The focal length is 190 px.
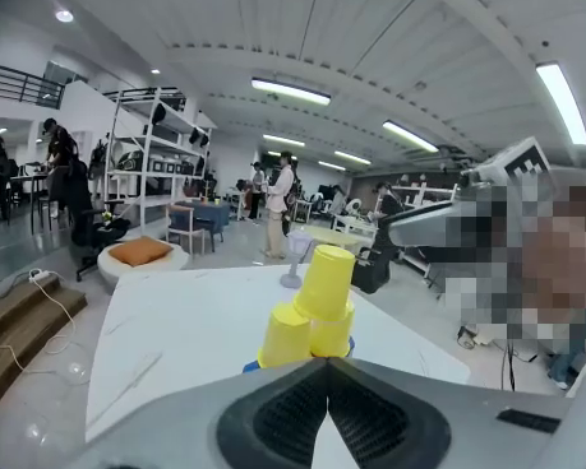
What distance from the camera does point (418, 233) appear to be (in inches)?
6.28

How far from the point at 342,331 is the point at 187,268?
6.448 ft

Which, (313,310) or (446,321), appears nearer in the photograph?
(313,310)

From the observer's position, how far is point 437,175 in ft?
13.185

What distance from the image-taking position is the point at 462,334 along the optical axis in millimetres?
1530

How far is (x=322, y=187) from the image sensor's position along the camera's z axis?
17.953 ft

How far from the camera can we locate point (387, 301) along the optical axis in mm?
2172

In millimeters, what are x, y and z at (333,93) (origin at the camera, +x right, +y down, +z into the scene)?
(630, -2524, 3055)

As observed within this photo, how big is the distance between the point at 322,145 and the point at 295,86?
330.2 cm

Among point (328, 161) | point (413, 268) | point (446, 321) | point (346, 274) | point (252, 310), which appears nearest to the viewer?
point (346, 274)

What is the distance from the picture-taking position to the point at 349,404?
7.1 cm

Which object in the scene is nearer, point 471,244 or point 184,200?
point 471,244

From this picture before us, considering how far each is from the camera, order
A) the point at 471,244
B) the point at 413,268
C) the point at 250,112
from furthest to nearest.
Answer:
the point at 250,112 → the point at 413,268 → the point at 471,244

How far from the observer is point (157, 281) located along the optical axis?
492mm

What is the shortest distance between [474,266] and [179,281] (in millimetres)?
643

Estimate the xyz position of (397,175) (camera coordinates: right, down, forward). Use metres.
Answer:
(3.083, -1.891, 5.272)

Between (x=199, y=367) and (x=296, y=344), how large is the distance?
0.655ft

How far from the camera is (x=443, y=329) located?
163.1 centimetres

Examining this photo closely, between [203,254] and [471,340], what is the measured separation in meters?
3.616

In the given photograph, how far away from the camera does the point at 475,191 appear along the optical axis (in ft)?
0.476

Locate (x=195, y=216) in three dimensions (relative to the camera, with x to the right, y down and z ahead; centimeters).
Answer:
(-132.8, -27.4, 259.5)

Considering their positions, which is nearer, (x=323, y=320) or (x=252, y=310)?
(x=323, y=320)

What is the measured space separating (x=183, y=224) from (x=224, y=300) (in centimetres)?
229.4
